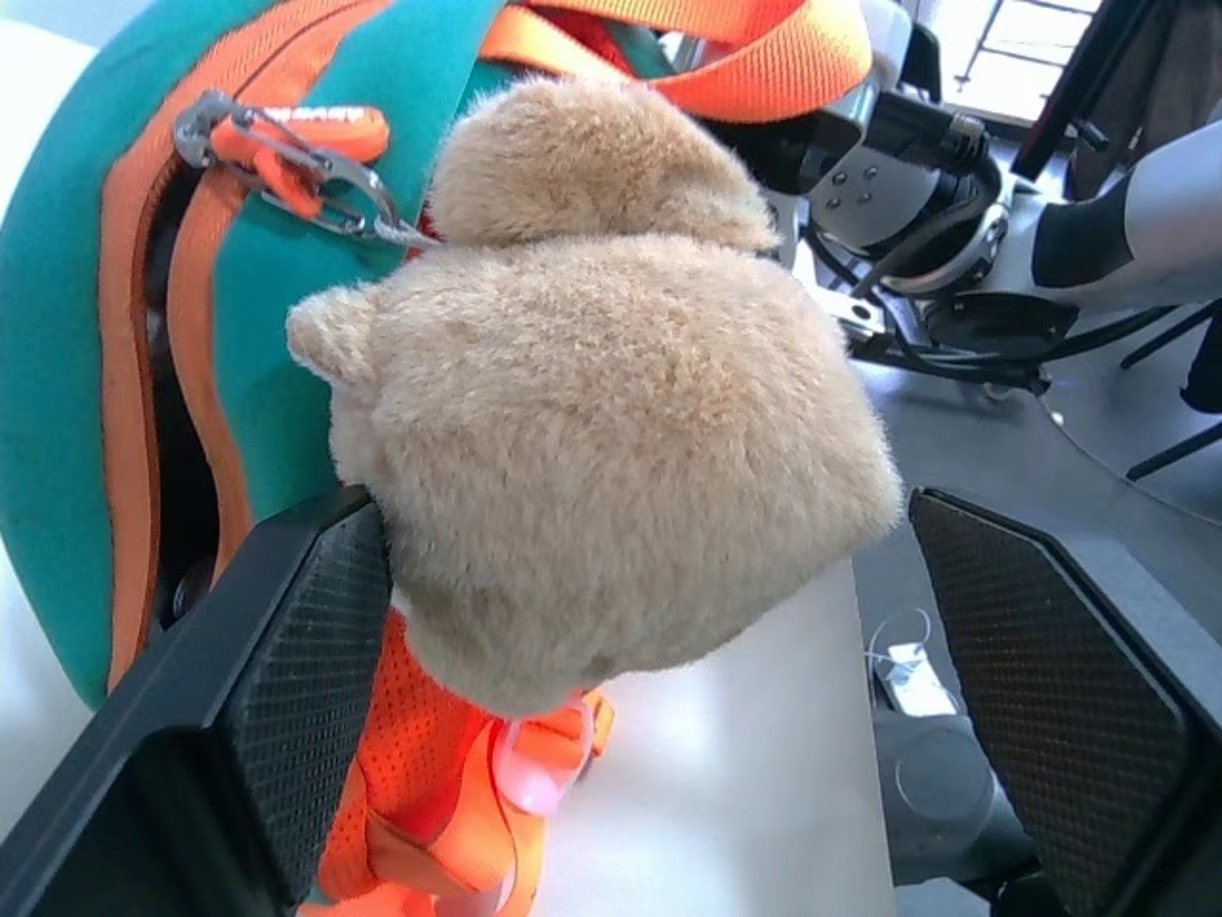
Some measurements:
Question: I'm wondering whether the plush toy is less wide than 100 millimetres.
Answer: Yes

Question: What's the depth to the plush toy? [millimeters] Say it as you would aloud.
Answer: Eighty-seven millimetres

